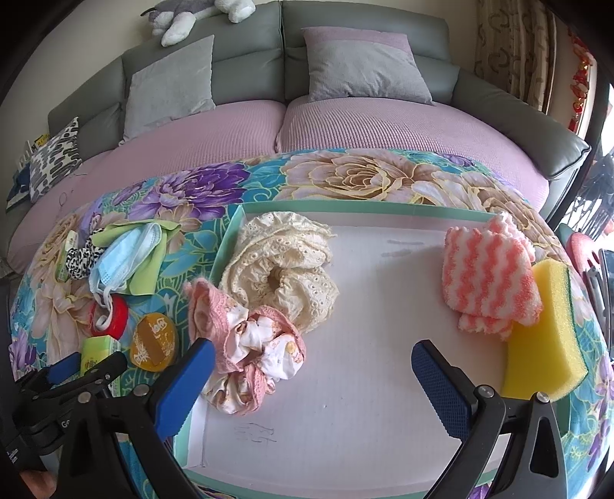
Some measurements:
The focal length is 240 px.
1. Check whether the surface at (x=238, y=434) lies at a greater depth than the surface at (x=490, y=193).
No.
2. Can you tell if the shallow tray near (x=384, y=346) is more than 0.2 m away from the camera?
No.
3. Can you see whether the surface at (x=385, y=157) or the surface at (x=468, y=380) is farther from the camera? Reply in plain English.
In terms of distance to the camera, between the surface at (x=385, y=157) and the surface at (x=468, y=380) the larger belongs to the surface at (x=385, y=157).
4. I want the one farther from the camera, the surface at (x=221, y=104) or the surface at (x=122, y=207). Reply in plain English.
Between the surface at (x=221, y=104) and the surface at (x=122, y=207), the greater distance from the camera belongs to the surface at (x=221, y=104).
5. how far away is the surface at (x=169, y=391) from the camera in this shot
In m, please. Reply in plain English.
The surface at (x=169, y=391) has a depth from the camera of 0.06 m.
